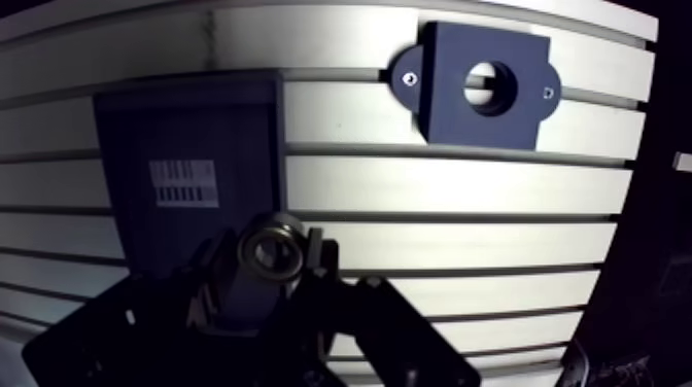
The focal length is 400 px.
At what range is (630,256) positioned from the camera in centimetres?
141.1

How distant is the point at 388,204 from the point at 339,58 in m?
0.11

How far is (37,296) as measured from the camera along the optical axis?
328 millimetres

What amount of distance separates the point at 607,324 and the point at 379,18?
6.813 feet

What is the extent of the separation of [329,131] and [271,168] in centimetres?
4.5

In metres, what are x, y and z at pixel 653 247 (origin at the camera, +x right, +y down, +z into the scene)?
(1.425, 0.198, 1.383)

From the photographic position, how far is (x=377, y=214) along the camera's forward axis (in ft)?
0.95

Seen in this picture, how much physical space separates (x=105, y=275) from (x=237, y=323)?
5.16 inches

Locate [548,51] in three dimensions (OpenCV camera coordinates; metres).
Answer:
(0.126, -0.093, 0.205)

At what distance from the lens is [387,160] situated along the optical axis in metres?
0.26

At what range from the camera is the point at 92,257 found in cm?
30.7

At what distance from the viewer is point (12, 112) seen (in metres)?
0.24

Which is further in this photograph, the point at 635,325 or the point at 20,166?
the point at 635,325

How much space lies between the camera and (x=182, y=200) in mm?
269

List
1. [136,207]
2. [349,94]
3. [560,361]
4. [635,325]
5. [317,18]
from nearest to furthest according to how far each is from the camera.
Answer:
1. [317,18]
2. [349,94]
3. [136,207]
4. [560,361]
5. [635,325]

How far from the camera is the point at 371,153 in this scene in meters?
0.27

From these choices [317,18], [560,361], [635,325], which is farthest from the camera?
[635,325]

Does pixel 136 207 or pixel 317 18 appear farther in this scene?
pixel 136 207

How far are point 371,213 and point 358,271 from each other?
0.05 meters

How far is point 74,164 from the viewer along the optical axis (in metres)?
0.26

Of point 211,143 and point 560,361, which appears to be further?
point 560,361

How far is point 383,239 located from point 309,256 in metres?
0.15

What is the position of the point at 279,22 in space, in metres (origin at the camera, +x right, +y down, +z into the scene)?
(-0.039, -0.113, 0.224)
